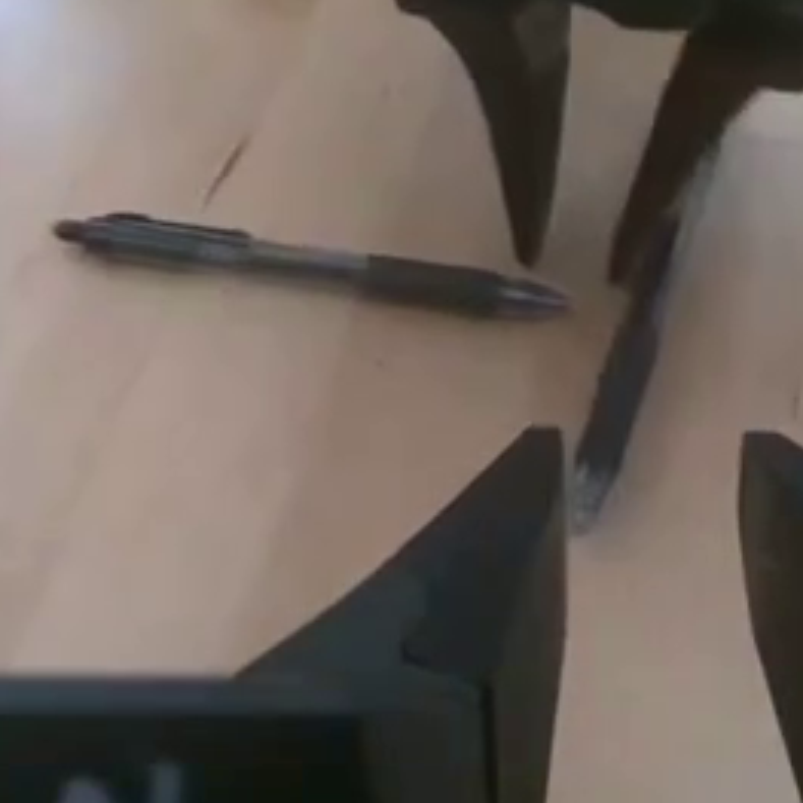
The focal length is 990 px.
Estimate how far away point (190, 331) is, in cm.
25.4
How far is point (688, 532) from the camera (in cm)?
22.3
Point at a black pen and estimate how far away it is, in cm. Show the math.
Pixel: (135, 239)
Endpoints: (56, 225), (565, 306)
Apparent span = √((565 - 56)² + (306 - 225)²) = 515 px
Real span ≈ 14.0 cm
Depth = focal length · real span / apparent span = 990 · 14.0 / 515 = 26.9 cm
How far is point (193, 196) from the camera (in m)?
0.279
